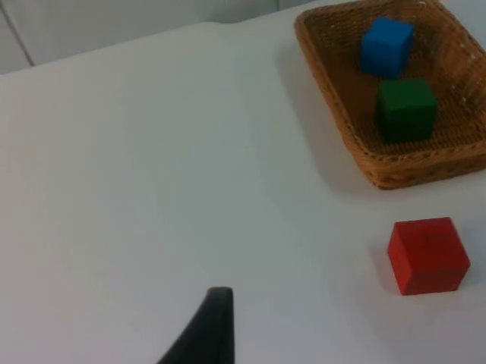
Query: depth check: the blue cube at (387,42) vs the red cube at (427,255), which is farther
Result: I think the blue cube.
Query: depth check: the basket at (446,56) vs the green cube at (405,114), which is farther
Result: I think the basket.
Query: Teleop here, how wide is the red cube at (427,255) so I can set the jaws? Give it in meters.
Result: I'd estimate 0.07 m.
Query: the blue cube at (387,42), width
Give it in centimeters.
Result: 6 cm, roughly.
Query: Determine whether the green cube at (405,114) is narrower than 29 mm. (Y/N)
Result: N.
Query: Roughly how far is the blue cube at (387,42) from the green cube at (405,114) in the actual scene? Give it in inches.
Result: Around 5 in.
